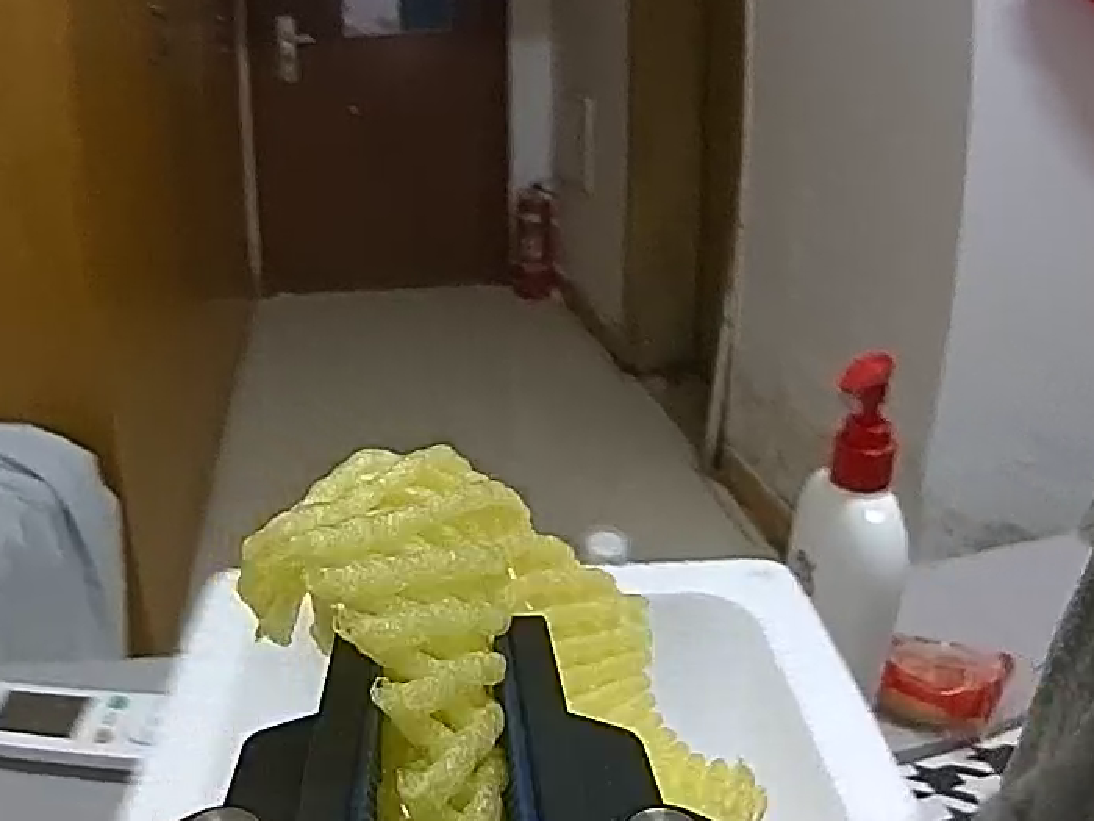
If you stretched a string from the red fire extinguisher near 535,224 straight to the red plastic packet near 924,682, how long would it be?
~343.6 cm
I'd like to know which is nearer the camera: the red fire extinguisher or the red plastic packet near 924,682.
The red plastic packet
